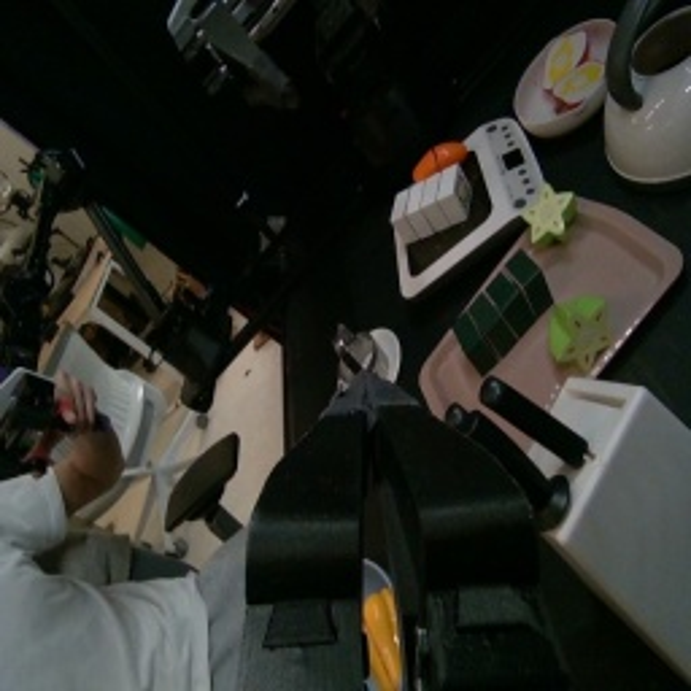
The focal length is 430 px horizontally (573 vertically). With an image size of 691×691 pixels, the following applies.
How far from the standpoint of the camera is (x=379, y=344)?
0.501 meters

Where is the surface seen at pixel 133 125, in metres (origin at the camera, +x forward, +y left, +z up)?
(0.676, 0.345, 0.264)

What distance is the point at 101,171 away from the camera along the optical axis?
67.7cm

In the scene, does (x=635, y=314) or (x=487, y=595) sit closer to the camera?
(x=487, y=595)

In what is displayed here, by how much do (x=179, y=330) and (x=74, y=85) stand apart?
332 mm

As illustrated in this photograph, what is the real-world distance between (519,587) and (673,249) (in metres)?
0.344

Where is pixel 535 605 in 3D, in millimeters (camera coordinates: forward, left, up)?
(71, -32, -33)

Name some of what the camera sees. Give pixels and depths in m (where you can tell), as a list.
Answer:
- person (55,473)
- cleaver (535,419): 0.197 m

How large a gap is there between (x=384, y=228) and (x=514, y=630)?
610 millimetres

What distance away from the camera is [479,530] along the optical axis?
7.2 centimetres

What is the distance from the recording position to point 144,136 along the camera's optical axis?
687 millimetres

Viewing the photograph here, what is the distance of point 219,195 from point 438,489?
0.752 meters

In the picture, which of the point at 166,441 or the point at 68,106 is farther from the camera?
the point at 166,441

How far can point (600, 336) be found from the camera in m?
0.325

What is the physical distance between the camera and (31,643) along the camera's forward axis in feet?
1.696

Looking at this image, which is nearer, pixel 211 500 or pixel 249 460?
pixel 211 500

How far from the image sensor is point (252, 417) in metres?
1.991

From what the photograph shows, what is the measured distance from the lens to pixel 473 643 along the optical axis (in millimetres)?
67
